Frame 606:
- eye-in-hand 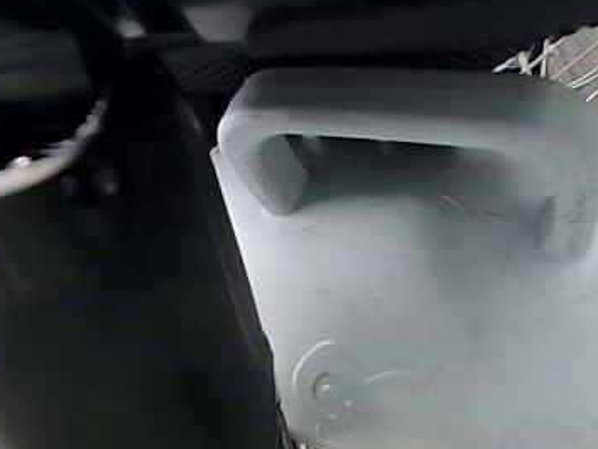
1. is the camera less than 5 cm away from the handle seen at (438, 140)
No.
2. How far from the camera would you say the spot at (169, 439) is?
6.2 cm.
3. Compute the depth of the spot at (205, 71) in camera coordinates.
7.9 cm.
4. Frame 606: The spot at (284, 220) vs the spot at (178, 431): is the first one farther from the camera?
Yes.
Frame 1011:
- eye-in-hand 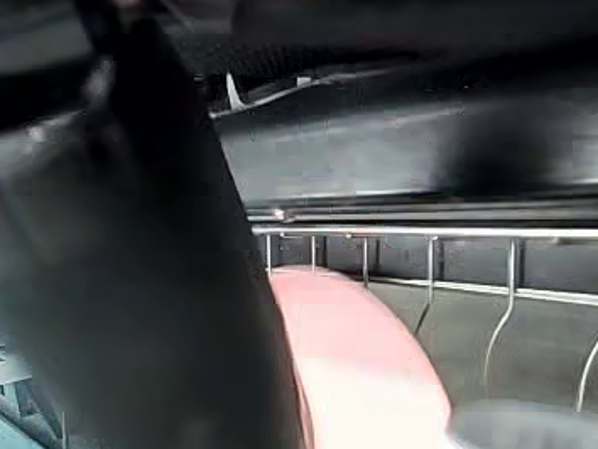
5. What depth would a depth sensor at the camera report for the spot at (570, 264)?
21.3 cm.
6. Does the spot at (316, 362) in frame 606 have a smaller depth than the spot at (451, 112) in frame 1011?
Yes.
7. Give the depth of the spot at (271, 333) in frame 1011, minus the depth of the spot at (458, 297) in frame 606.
-3.0 cm.
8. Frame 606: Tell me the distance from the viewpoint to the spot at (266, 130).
8.0 cm.
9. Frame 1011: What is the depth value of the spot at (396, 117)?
17.8 cm.
